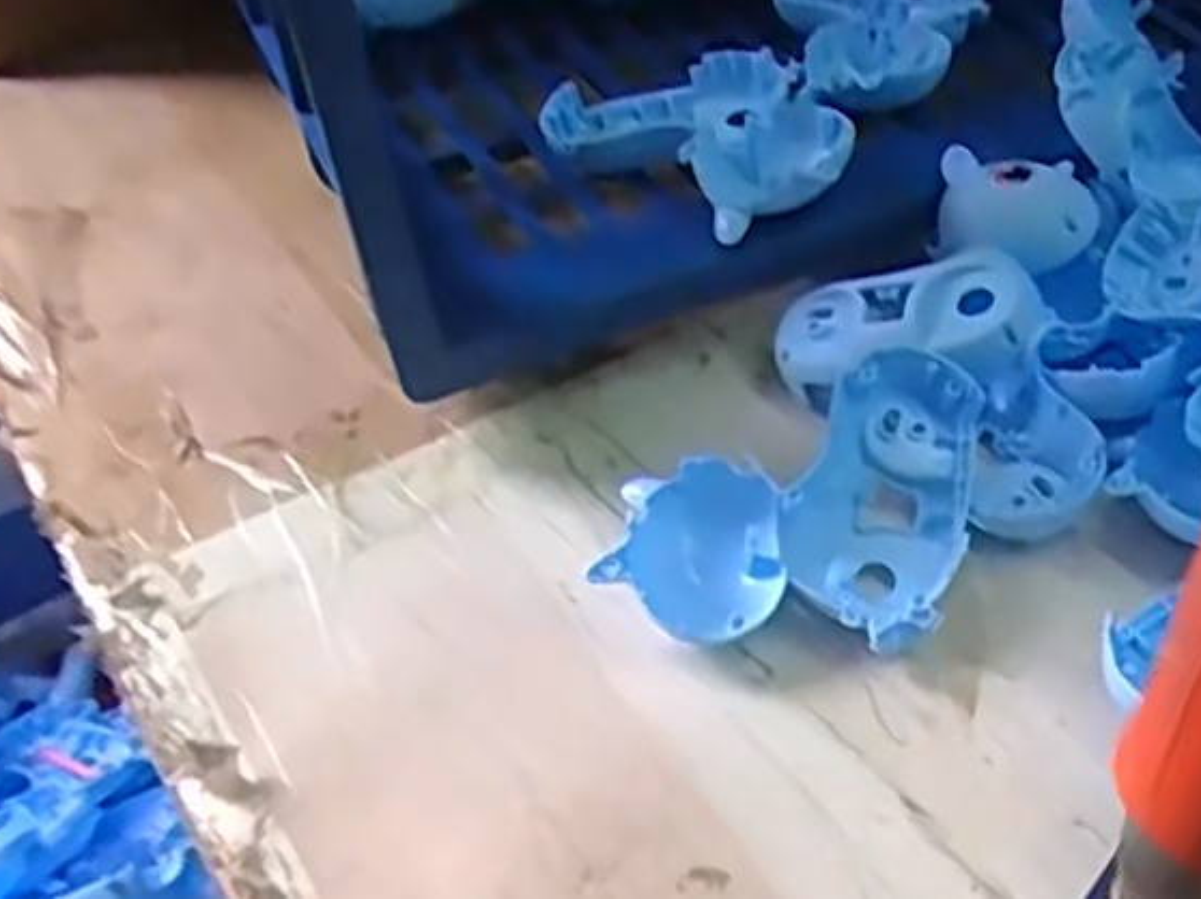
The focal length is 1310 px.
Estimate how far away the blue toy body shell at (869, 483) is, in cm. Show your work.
Endpoints: (943, 356), (837, 621)
Actual size ≈ 11.1 cm
Size in pixels = √((943 − 837)² + (621 − 356)²) = 285 px
Depth = focal length × actual size / size in pixels = 1310 × 11.1 / 285 = 51.0 cm
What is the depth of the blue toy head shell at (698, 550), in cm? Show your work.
Endpoints: (585, 575), (787, 575)
Actual size ≈ 7.5 cm
Size in pixels = 787 − 585 = 202 px
Depth = focal length × actual size / size in pixels = 1310 × 7.5 / 202 = 48.6 cm
